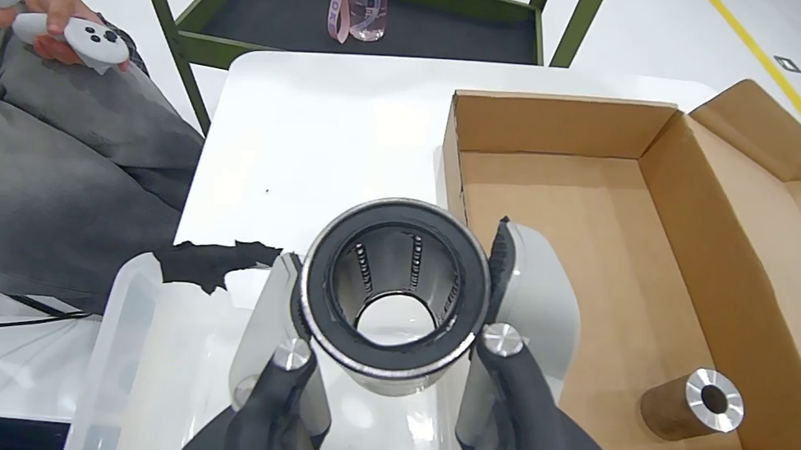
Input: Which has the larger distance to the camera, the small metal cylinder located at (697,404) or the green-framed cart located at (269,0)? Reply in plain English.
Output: For the small metal cylinder located at (697,404) versus the green-framed cart located at (269,0), the deeper object is the green-framed cart.
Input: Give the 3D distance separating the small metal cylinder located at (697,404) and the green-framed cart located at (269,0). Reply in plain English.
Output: Between the small metal cylinder located at (697,404) and the green-framed cart located at (269,0), the distance is 978 millimetres.
